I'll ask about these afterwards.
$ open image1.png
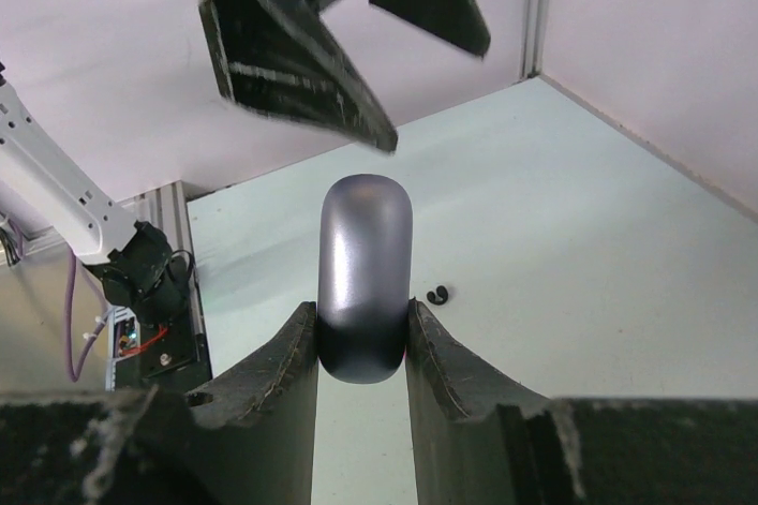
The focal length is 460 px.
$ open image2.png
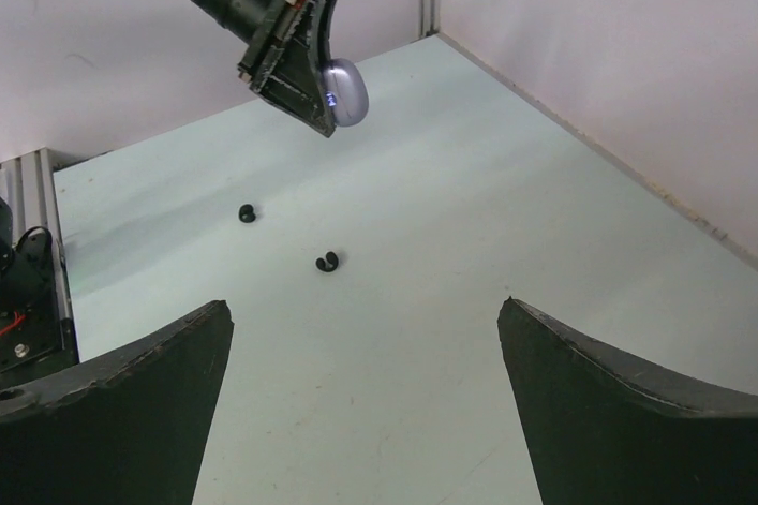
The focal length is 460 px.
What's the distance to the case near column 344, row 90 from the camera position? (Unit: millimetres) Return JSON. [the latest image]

{"estimate_mm": 429}

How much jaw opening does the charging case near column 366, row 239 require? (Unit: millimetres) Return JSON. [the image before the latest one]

{"estimate_mm": 25}

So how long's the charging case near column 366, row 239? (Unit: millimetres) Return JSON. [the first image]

{"estimate_mm": 58}

